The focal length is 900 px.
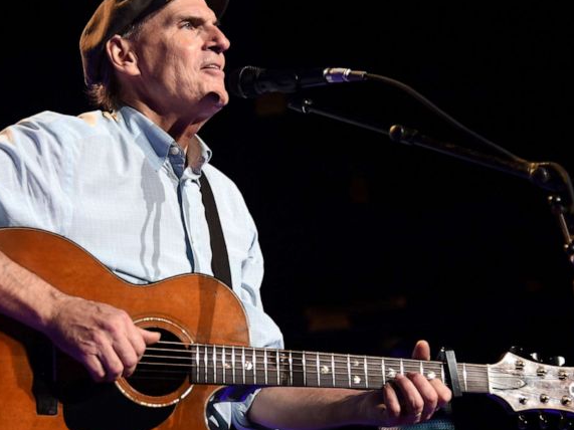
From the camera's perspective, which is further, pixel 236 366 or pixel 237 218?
pixel 237 218

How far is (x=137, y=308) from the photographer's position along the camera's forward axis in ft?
9.18

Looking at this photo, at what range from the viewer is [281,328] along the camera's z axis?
920 cm

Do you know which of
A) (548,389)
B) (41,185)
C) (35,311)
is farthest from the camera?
(548,389)

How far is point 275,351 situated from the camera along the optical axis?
9.96 feet

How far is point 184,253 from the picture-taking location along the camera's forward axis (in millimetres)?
3220

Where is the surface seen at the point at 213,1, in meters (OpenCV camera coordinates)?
(-0.32, -0.93, 3.94)

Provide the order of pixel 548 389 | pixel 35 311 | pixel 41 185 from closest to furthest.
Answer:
pixel 35 311
pixel 41 185
pixel 548 389

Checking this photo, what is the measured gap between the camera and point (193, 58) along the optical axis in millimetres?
3598

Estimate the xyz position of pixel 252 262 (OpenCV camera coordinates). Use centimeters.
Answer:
(-14, 20, 376)

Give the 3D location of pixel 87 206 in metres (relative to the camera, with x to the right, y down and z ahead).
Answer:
(-0.68, -0.03, 3.03)

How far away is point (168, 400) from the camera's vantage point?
8.94 ft

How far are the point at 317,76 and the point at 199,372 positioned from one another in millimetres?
1080

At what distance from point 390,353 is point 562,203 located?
7.38 meters

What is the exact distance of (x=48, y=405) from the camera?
8.23 feet

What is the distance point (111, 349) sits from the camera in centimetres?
245

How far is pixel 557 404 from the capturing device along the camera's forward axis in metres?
3.49

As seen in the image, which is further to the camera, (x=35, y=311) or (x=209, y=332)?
(x=209, y=332)

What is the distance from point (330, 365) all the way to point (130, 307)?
773 mm

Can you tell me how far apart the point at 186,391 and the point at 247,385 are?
0.77ft

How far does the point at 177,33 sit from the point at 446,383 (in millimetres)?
1736

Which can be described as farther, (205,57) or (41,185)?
(205,57)

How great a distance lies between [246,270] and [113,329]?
1.27m
